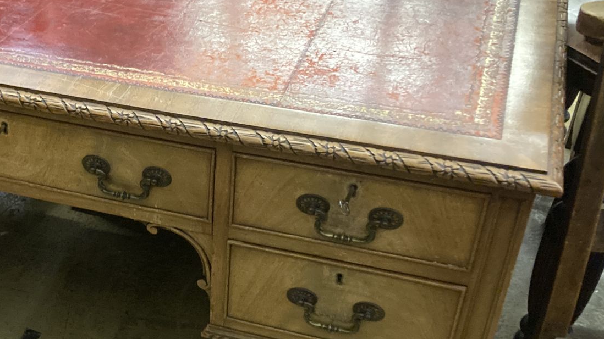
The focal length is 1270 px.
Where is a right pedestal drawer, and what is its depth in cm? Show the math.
Pixel: (359, 211)
Endpoints: (236, 189), (478, 231)
Size in pixels = √((478 - 236)² + (231 - 189)²) = 246 px
True size ≈ 28.6 cm
Depth = focal length · true size / size in pixels = 1270 · 28.6 / 246 = 147.7 cm
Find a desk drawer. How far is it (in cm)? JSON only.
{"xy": [25, 147], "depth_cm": 162.5}
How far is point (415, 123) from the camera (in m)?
1.437
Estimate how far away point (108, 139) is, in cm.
156.5
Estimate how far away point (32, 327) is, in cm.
231.1
